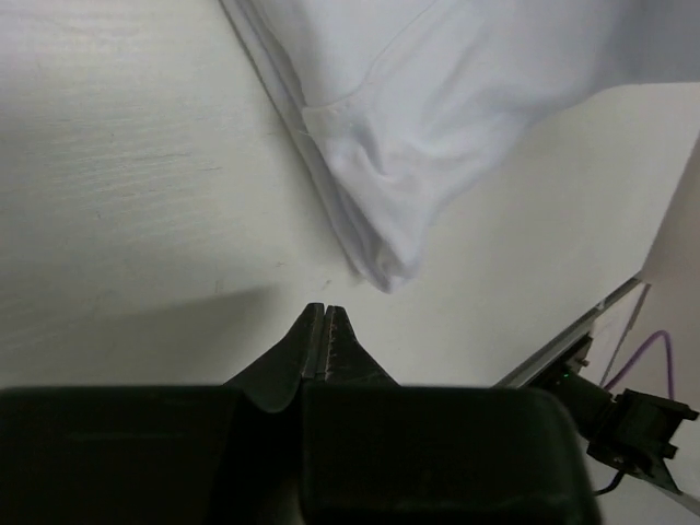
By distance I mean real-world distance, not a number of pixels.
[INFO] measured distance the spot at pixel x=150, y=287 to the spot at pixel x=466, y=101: 0.142 meters
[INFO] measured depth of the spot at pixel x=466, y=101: 0.178 meters
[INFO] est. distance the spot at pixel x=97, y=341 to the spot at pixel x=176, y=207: 0.048 meters
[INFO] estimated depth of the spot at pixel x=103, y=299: 0.127 meters
